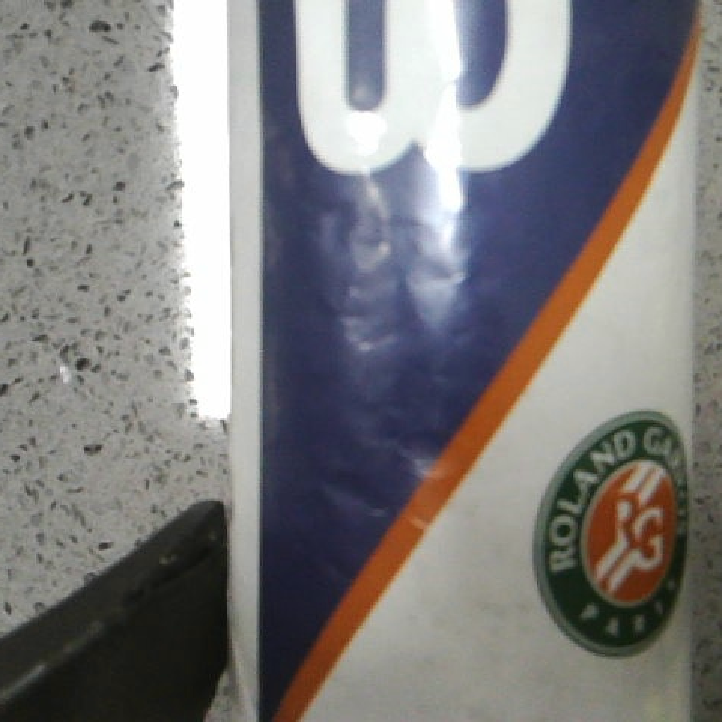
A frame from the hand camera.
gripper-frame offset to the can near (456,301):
left: 0.2 inches, up: 1.9 inches, back: 1.1 inches
